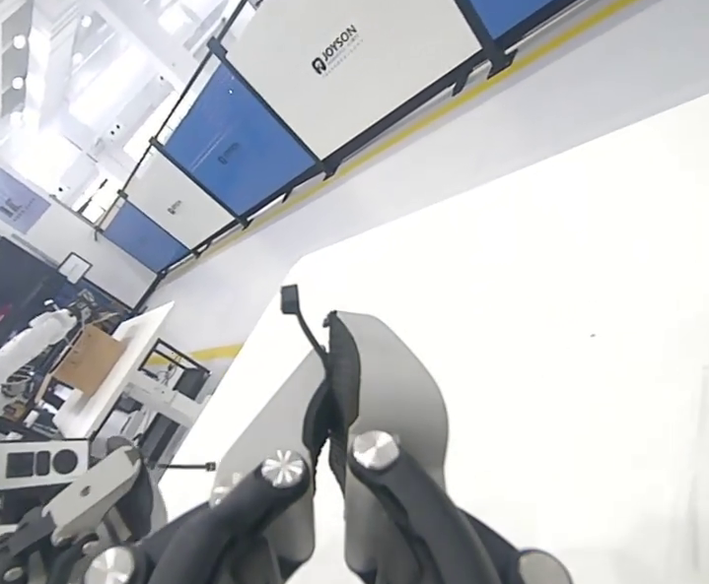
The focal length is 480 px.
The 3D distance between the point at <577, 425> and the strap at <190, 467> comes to 0.5 m.
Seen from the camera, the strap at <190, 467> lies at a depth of 0.6 m.
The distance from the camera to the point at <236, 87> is 3.2 m.
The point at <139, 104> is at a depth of 4.9 m.
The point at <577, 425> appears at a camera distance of 0.3 m.
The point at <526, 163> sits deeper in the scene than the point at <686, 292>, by 1.5 m.
